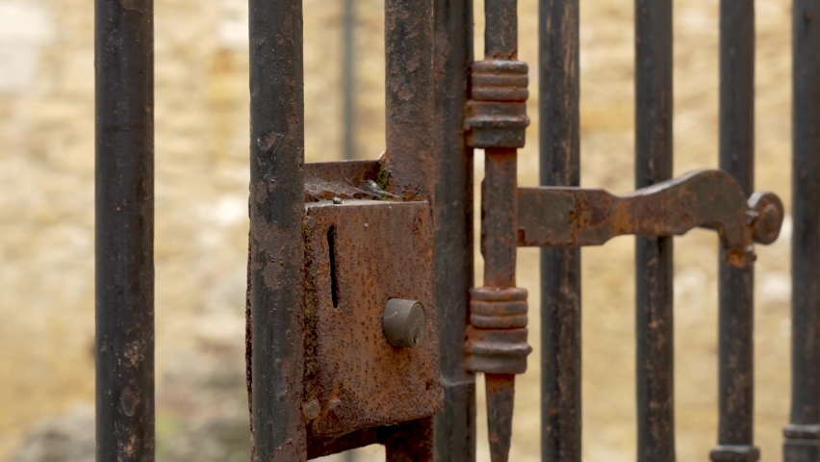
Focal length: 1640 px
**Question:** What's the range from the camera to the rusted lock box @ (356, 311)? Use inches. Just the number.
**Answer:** 38.4

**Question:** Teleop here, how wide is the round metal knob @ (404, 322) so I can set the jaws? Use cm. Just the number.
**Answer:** 3.1

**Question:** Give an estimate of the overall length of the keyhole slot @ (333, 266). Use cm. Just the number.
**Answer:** 4.8

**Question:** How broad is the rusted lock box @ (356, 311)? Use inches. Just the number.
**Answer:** 3.0

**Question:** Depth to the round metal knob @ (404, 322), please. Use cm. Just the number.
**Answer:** 98.8

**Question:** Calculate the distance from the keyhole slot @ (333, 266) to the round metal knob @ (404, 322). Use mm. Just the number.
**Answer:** 58

